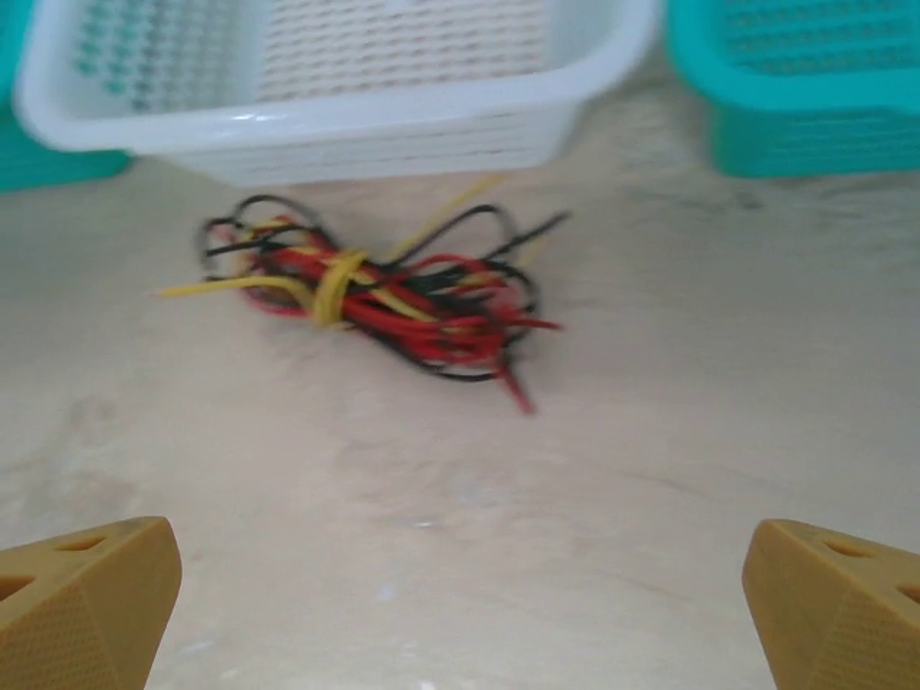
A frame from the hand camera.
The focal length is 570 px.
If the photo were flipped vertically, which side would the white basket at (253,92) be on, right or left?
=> left
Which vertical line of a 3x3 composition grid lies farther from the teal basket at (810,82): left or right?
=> left
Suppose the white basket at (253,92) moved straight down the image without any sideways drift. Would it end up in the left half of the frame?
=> yes
